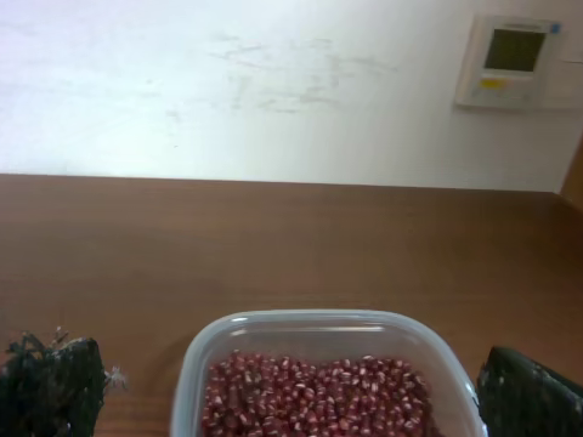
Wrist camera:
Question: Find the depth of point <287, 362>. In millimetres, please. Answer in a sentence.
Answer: Point <287, 362> appears at a camera distance of 256 millimetres.

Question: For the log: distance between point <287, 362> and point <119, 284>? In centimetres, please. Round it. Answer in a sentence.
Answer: Measured in 3D, the distance from point <287, 362> to point <119, 284> is 21 centimetres.

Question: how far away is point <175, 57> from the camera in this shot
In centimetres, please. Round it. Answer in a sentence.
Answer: Point <175, 57> has a depth from the camera of 53 centimetres.

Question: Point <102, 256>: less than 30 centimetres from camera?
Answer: no

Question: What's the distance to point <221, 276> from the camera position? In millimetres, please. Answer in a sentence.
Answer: From the lens, point <221, 276> is about 412 millimetres away.

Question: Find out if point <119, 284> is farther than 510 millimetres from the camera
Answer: no

